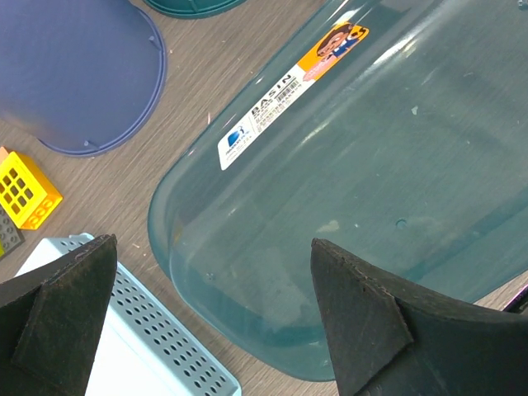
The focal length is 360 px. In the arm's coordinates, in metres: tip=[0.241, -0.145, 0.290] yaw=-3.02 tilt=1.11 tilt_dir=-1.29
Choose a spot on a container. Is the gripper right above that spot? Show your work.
Container: at (54, 63)
Going straight down, the gripper lands at: (283, 263)
Offset right in the image ≈ -0.200 m
Offset up in the image ≈ 0.191 m
Image right, in the arm's axes = (cos(yaw), sin(yaw)) = (cos(-3.02), sin(-3.02)) = (-0.993, -0.121)
Image up, in the arm's axes = (-sin(yaw), cos(yaw)) = (0.121, -0.993)
Move = offset right × image right + offset up × image up = -0.200 × (-0.993, -0.121) + 0.191 × (0.121, -0.993) = (0.222, -0.165) m
New position = tip + move = (0.241, -0.145) + (0.222, -0.165) = (0.463, -0.310) m
Length of the move = √(0.222² + (-0.165)²) = 0.277 m
Lined up (within 0.02 m)? 0.277 ≥ 0.02, so no
